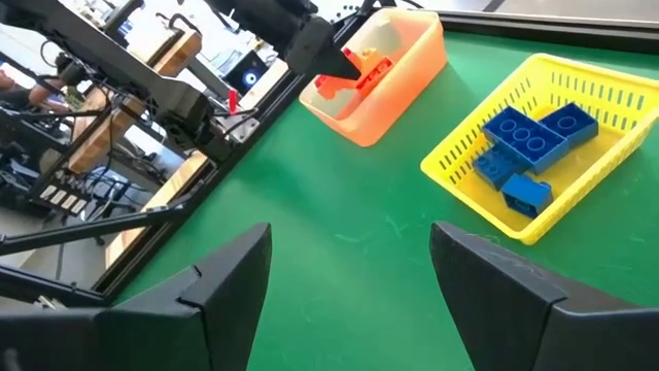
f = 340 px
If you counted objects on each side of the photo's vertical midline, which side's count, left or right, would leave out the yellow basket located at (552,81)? left
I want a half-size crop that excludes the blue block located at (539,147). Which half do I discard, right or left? right
